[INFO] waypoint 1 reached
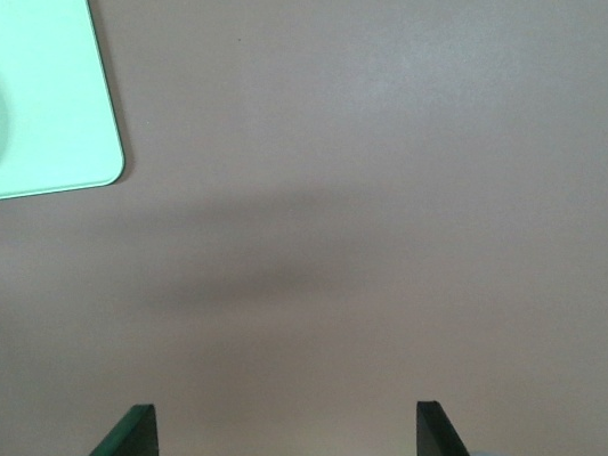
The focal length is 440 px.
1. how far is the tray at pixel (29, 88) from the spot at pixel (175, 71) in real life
~19.2 centimeters
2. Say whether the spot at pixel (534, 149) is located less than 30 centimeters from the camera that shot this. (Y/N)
N
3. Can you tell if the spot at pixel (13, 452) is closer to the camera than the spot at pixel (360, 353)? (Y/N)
N
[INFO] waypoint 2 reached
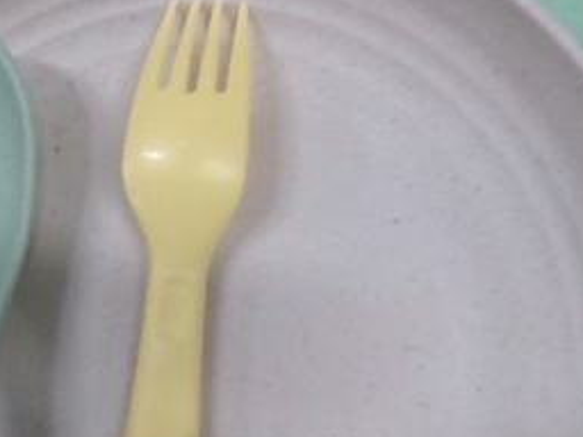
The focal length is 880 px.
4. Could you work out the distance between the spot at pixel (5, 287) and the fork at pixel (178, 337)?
~3.4 centimeters
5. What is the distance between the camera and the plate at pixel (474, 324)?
~17.6 centimeters
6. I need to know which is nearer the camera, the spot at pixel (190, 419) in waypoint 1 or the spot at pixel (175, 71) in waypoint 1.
The spot at pixel (175, 71) in waypoint 1
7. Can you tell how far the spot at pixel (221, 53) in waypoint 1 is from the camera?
~53.9 centimeters
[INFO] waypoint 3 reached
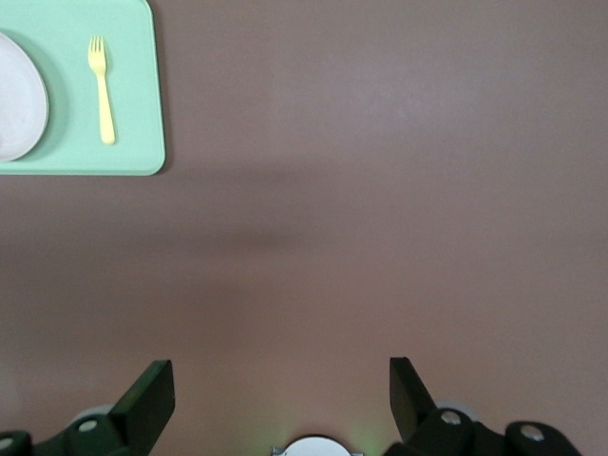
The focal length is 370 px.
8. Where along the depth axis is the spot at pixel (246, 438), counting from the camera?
~72.4 centimeters
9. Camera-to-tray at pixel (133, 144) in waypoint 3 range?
~57.9 centimeters
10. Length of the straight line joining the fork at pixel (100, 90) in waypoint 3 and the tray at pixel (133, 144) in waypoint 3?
~9.1 centimeters
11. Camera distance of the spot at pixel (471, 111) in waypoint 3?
~53.7 centimeters
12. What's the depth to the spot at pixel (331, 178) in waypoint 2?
~18.1 centimeters
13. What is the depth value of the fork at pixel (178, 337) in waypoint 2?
~17.0 centimeters
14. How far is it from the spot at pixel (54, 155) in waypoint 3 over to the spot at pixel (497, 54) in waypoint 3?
~69.5 centimeters
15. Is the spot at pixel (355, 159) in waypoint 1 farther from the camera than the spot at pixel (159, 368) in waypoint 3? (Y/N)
Y
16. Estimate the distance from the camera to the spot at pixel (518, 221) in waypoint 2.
~17.7 centimeters
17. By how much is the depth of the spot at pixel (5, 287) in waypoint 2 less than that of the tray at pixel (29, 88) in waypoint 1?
41.2 centimeters
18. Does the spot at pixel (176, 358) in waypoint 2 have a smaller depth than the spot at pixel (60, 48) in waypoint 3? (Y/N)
Y
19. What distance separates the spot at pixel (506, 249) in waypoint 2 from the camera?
~17.7 centimeters
